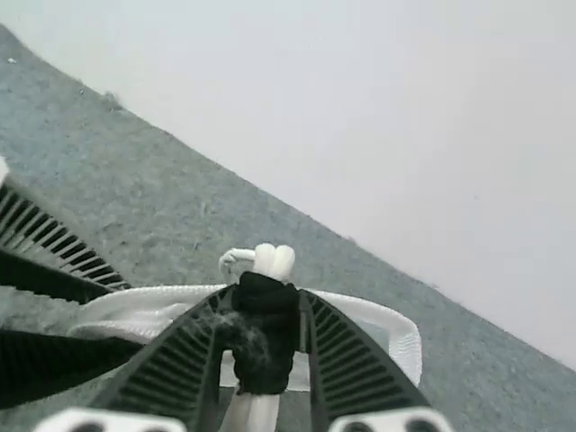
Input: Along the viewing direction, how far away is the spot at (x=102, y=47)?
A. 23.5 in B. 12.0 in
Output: A.
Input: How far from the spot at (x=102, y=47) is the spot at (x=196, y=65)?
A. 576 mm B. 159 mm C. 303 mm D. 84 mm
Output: B.
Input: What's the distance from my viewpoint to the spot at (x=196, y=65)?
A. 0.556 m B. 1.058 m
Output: A.
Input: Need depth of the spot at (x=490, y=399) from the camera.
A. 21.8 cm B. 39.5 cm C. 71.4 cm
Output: B.
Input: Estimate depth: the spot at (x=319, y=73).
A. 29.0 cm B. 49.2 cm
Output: B.
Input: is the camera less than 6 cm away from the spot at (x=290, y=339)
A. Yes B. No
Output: B.
